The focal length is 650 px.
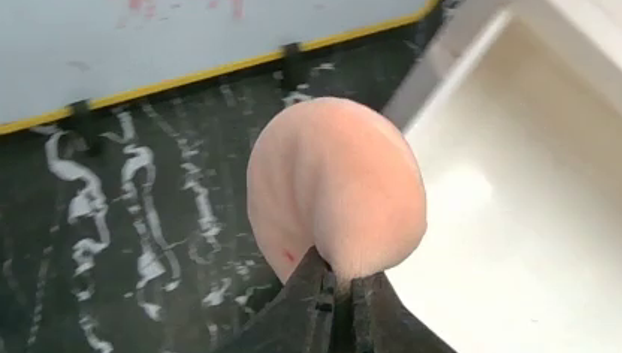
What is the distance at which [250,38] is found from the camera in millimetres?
458

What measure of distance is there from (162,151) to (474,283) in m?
0.25

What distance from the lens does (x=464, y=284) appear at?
311 mm

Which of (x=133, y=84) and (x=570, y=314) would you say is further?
(x=133, y=84)

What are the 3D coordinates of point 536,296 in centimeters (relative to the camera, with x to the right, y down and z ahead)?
(11.2, 6.0, 31.4)

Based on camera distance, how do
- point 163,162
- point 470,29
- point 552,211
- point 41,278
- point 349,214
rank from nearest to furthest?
point 349,214 → point 470,29 → point 552,211 → point 41,278 → point 163,162

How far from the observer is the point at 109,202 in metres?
0.45

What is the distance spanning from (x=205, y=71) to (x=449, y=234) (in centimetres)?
22.7

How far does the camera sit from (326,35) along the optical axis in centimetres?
48.0

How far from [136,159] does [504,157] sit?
26.0cm

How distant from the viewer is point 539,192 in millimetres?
326

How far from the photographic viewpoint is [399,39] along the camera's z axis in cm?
52.4

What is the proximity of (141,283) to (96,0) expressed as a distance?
0.604 ft

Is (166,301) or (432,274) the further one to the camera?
(166,301)

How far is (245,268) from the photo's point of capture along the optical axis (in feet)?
1.49

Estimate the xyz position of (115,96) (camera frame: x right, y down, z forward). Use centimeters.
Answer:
(-13.1, -5.4, 44.7)

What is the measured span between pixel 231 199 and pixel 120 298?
0.326 feet

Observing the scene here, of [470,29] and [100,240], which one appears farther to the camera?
[100,240]

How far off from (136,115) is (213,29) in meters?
0.09

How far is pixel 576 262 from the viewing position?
0.32m

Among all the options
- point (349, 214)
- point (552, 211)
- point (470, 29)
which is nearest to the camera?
point (349, 214)

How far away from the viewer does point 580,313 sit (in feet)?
1.03

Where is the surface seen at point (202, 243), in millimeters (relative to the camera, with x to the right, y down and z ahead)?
(-74, 46, 455)
